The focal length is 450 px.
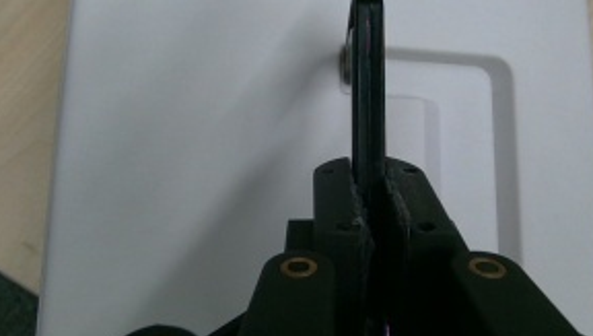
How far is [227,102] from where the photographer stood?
13.4 cm

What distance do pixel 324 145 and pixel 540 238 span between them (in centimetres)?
8.0

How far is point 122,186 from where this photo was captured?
124 mm

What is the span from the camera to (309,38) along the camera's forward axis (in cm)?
14.3

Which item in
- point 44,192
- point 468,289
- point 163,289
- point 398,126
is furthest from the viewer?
point 44,192

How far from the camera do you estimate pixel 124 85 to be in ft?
0.43

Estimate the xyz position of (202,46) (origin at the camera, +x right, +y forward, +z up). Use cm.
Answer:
(-2.8, 13.6, 3.7)

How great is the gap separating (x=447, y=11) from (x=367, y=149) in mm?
87

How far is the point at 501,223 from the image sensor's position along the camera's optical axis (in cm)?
14.9

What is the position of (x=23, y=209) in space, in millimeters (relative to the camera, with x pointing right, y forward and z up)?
(-102, 173, -15)

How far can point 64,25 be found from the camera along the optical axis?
18.6 centimetres

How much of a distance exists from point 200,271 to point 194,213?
16 millimetres

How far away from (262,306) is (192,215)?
0.213 feet

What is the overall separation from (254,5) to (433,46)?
0.06 metres

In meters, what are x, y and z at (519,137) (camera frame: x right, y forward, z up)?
(0.077, 0.149, 0.011)

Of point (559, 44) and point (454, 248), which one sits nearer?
point (454, 248)

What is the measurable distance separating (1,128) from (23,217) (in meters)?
0.04

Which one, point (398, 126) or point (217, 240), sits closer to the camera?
point (217, 240)

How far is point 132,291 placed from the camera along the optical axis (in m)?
0.12

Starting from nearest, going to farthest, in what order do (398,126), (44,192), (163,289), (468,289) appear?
(468,289), (163,289), (398,126), (44,192)

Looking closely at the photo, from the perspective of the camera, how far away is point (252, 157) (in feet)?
0.43

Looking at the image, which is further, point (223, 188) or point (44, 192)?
point (44, 192)

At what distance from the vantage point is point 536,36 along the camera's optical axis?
156 millimetres
